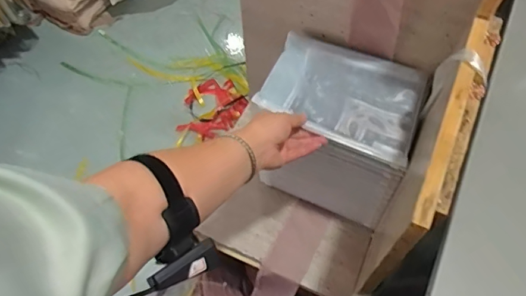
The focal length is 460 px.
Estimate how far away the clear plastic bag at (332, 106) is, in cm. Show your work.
Edges: (274, 65), (415, 127)
Physical size ~ 22.3 cm
Size in the image = sqrt((415 - 274)**2 + (127 - 65)**2) = 154 px
Depth = focal length * physical size / size in the image = 460 * 22.3 / 154 = 66.6 cm
